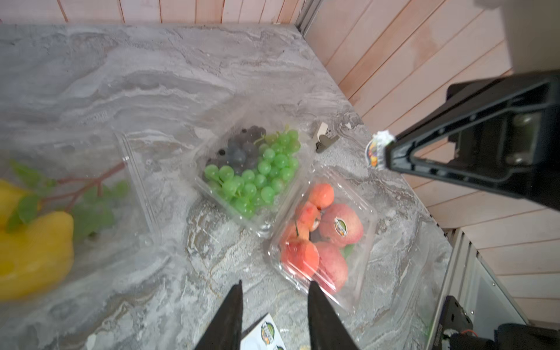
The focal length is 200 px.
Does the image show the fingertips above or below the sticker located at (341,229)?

below

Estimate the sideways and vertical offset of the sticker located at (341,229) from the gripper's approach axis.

right by 8.8 cm, down by 8.5 cm

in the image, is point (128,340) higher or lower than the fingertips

lower

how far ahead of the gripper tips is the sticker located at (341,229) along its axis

14.2 cm

